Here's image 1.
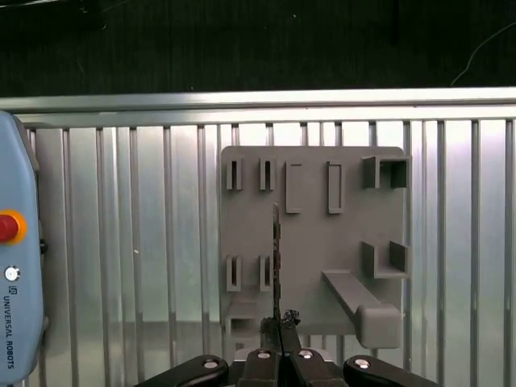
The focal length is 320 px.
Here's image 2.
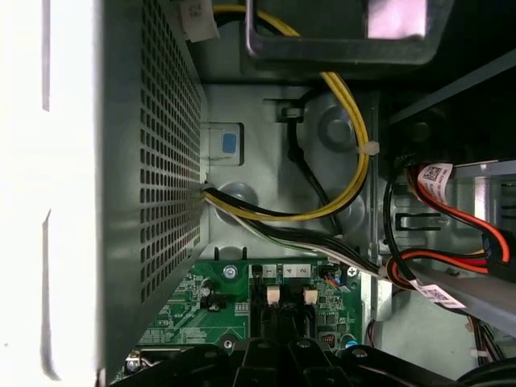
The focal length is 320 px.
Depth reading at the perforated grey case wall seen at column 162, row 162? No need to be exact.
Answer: Around 8 cm.
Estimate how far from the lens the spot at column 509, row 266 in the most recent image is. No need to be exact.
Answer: The camera is 12 cm from the spot at column 509, row 266 in the most recent image.
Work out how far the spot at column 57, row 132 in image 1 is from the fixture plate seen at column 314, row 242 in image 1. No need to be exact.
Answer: Roughly 32 cm.
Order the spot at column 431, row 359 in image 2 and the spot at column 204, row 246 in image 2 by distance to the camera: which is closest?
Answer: It looks like the spot at column 204, row 246 in image 2 is nearer.
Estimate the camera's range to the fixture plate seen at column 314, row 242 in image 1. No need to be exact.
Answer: Estimated at 37 cm.
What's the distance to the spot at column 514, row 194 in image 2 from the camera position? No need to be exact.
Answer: Looks like 20 cm.
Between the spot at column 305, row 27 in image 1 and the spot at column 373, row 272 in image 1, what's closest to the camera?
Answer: Looks like the spot at column 373, row 272 in image 1.
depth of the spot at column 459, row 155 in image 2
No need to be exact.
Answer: About 13 cm.
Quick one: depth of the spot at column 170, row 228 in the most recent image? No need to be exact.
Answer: Around 9 cm.
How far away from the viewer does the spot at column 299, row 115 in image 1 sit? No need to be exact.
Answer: Depth: 37 cm.
